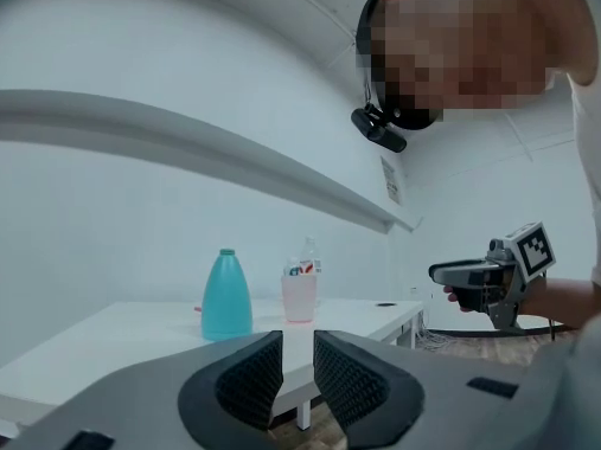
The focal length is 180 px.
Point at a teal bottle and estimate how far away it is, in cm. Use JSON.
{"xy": [227, 294], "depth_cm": 24.8}
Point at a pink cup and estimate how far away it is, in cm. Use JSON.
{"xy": [299, 296], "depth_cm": 35.0}
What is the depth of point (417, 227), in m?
2.070
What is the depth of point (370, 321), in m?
0.331
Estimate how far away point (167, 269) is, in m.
0.600
